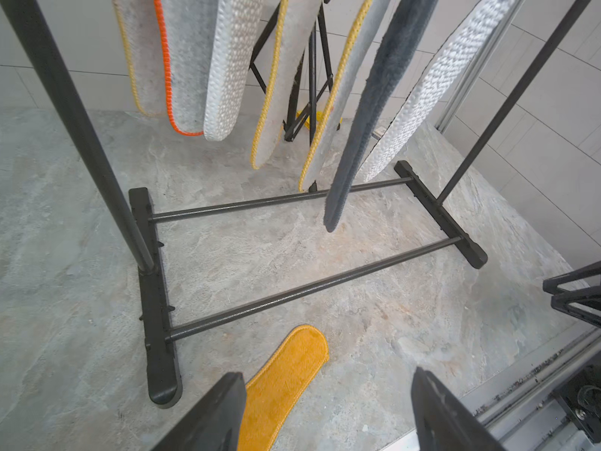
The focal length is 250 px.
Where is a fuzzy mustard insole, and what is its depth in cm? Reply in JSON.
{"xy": [276, 387], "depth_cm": 30.2}
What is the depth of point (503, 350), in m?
0.429
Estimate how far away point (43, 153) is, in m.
0.411
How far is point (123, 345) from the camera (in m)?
0.294
